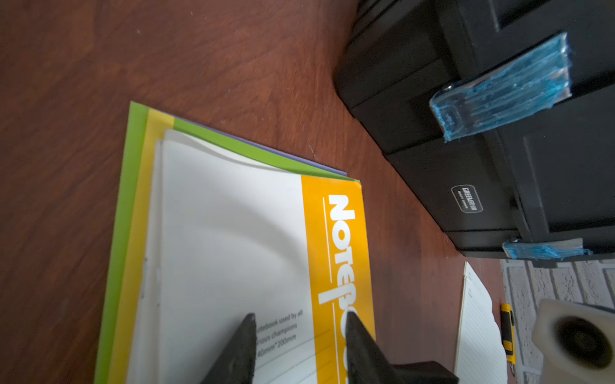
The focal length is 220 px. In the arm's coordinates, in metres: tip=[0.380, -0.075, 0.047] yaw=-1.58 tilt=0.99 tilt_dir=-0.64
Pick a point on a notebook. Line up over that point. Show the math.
Notebook: at (481, 355)
Spot straight below the gripper: (274, 312)
Offset right in the image ~ 0.426 m
Offset up in the image ~ -0.118 m
Image right, in the arm's axes = (cos(yaw), sin(yaw)) = (cos(-1.58), sin(-1.58)) = (-0.009, -1.000)
Image up, in the arm's axes = (-sin(yaw), cos(yaw)) = (1.000, -0.009)
Move = offset right * image right + offset up * image up = 0.426 * (-0.009, -1.000) + (-0.118) * (1.000, -0.009) = (-0.122, -0.425) m
New position = tip + move = (0.380, -0.075) + (-0.122, -0.425) = (0.258, -0.500) m
Length of the move = sqrt((-0.122)**2 + (-0.425)**2) = 0.442 m
Lined up already (within 0.02 m)? 0.442 >= 0.02, so no
